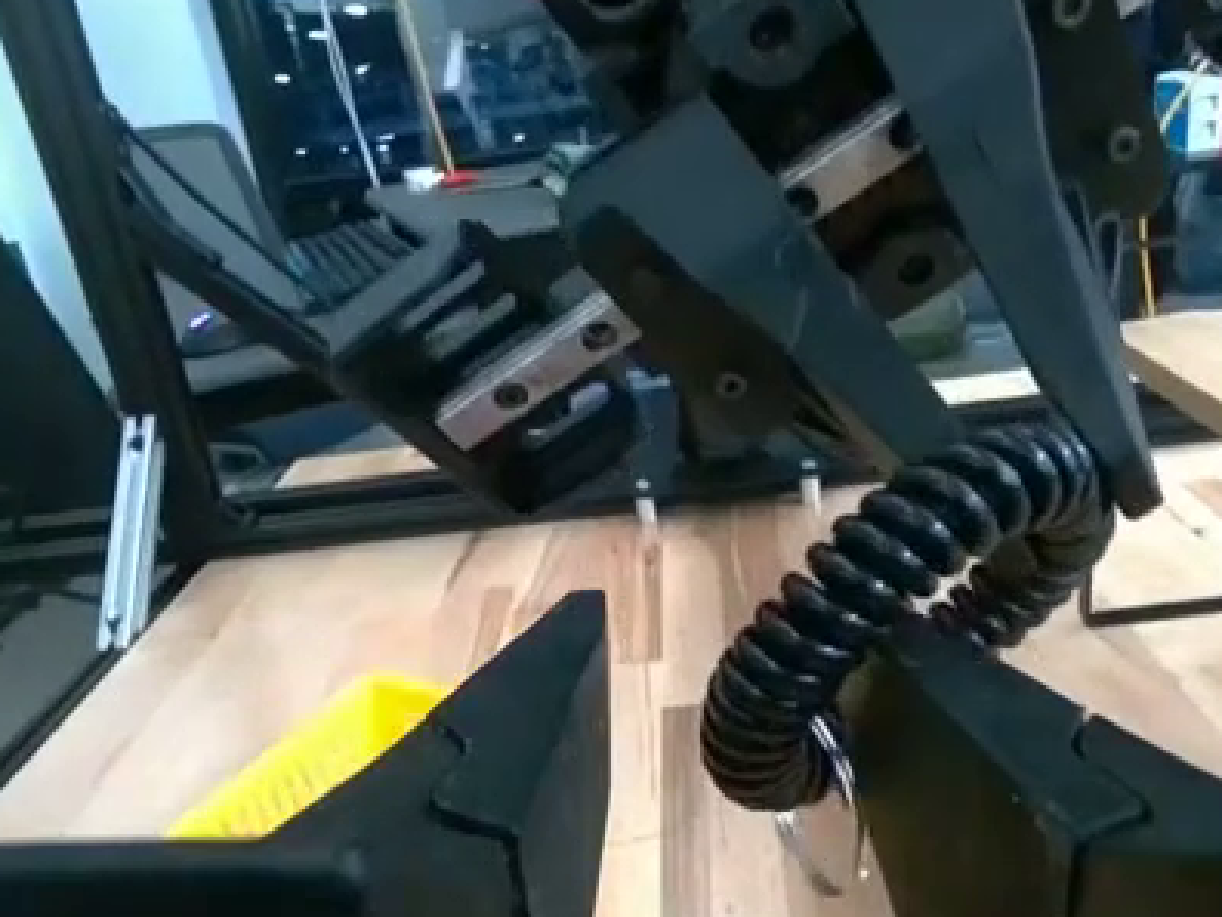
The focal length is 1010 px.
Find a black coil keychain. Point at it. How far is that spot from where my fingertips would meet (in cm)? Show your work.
Where the fingertips would meet: pixel (747, 631), depth ≈ 10.9 cm
Black coil keychain: pixel (1001, 501), depth ≈ 9.7 cm
Ahead = object depth - fingertip depth = 9.7 - 10.9 = -1.2 cm
Right of the fingertips ≈ 2.3 cm
Down from the fingertips ≈ -1.5 cm
Straight-line distance = √(ahead² + right² + down²) = √((-1.2)² + 2.3² + (-1.5)²) = 3.0 cm
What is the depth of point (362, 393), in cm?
17.7
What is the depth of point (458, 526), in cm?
68.8
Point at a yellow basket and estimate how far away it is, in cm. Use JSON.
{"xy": [374, 711], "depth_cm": 40.2}
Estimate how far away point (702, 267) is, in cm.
13.7
